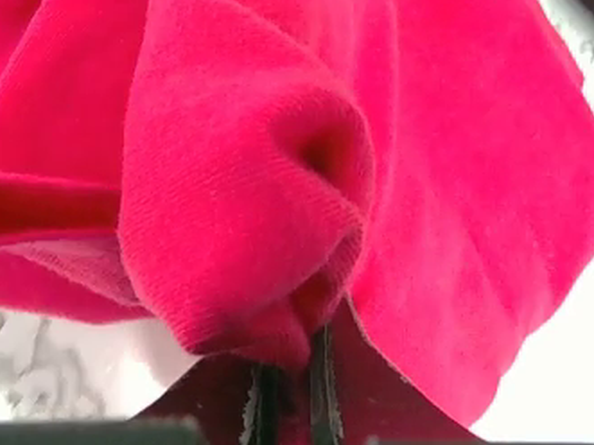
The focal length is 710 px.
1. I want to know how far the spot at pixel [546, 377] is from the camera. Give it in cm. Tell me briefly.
The spot at pixel [546, 377] has a depth from the camera of 31.7 centimetres.
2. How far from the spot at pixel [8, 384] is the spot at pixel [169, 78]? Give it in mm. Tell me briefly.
The spot at pixel [169, 78] and the spot at pixel [8, 384] are 166 millimetres apart.
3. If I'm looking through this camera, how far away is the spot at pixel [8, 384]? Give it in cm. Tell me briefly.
The camera sees the spot at pixel [8, 384] at a depth of 23.4 centimetres.
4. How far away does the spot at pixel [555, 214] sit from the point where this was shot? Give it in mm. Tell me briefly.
The spot at pixel [555, 214] is at a depth of 264 millimetres.
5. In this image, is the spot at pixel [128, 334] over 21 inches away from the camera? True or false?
False
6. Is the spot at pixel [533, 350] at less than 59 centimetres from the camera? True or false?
True
